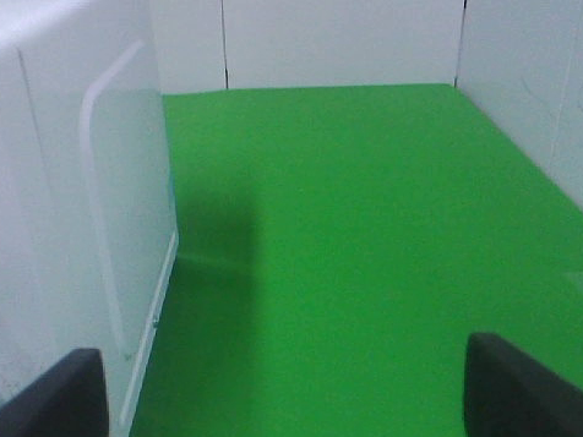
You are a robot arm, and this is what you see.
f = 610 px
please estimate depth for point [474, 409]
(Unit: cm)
Approximately 11.6 centimetres.
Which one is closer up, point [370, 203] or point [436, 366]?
The closer one is point [436, 366].
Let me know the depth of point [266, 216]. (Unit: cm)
56.9 centimetres.
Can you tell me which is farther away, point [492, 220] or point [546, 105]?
The farther one is point [546, 105].
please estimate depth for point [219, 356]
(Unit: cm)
Looks like 40.2 centimetres.
